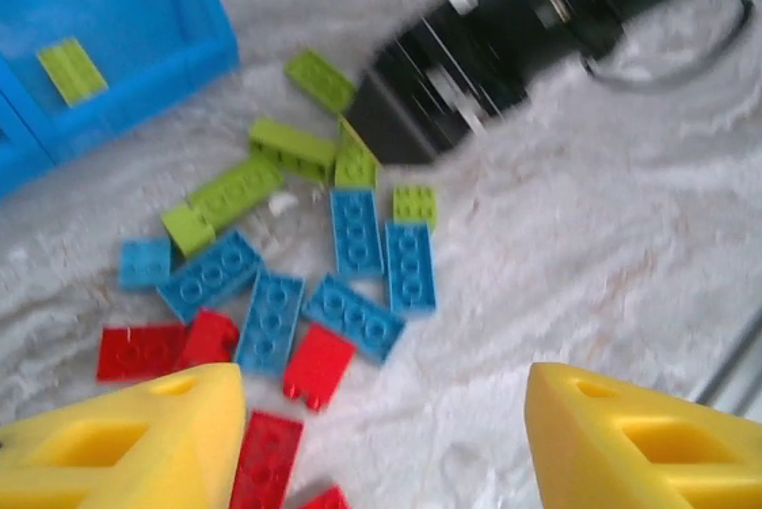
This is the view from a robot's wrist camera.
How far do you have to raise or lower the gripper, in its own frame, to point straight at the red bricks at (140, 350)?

Down 0.150 meters.

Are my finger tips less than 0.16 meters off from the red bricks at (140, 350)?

Nope.

